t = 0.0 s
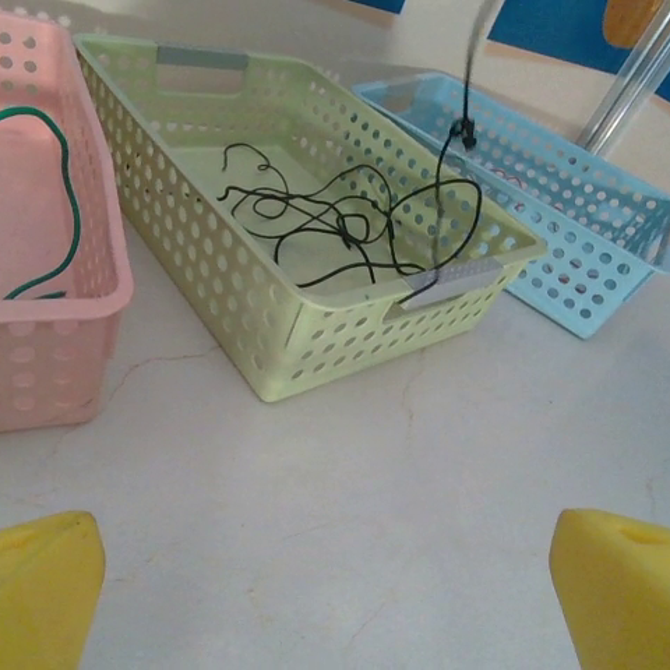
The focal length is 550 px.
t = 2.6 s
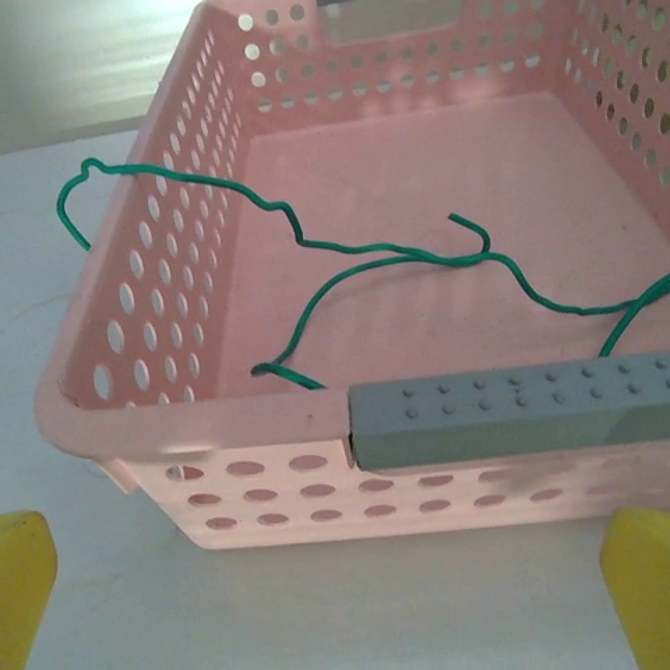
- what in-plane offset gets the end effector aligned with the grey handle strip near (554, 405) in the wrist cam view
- 0.039 m to the right, 0.021 m up.
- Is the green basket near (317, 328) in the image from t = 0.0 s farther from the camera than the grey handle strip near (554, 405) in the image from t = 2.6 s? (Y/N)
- Y.
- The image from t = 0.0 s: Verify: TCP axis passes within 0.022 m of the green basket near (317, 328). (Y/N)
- N.
